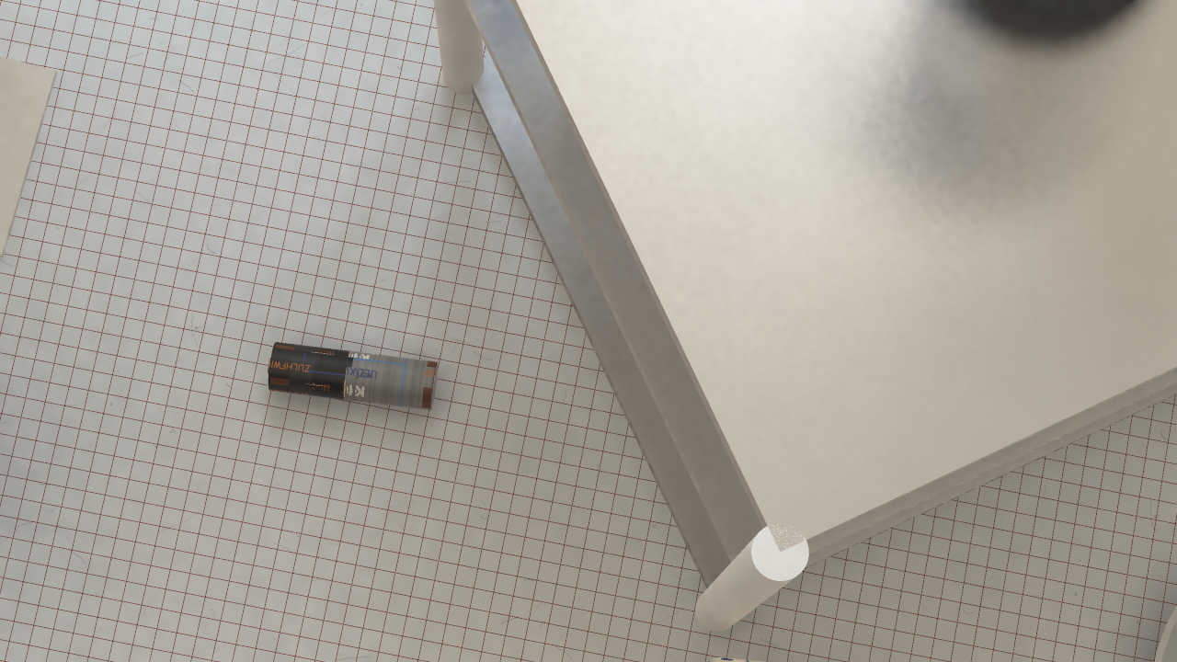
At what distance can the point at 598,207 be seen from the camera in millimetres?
962

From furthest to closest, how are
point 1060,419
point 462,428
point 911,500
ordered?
point 462,428 > point 911,500 > point 1060,419

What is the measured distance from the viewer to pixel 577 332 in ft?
3.612

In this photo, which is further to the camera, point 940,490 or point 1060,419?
point 940,490

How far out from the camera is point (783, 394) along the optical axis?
2.678 ft

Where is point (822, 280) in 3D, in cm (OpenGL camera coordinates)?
(7.6, 1.6, -82.3)

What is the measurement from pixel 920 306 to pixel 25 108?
1.522 ft

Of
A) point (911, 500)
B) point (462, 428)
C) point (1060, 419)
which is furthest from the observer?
point (462, 428)

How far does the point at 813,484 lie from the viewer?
811 mm

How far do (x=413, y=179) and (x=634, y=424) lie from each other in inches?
5.75

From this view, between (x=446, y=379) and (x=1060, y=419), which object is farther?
(x=446, y=379)

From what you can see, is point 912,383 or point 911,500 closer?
point 912,383

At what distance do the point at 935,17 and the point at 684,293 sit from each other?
12.5cm

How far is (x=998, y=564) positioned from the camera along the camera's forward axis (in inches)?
42.82

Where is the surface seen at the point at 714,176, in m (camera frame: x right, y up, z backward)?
(0.041, 0.051, -0.828)

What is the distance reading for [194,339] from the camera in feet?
3.598

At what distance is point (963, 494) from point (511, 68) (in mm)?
280

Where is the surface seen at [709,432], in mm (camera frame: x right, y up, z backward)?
(45, -38, -948)

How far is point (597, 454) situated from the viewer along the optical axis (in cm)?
109.2

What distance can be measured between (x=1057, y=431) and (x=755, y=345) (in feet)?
0.598

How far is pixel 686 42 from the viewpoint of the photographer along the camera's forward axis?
0.836m

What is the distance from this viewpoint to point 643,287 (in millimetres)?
957

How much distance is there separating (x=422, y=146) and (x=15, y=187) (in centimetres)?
17.7
